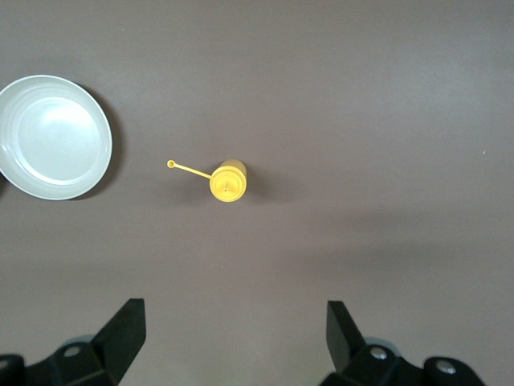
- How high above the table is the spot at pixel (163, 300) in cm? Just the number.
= 0.0
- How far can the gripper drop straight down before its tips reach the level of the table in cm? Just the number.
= 38.7
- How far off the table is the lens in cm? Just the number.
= 53.9
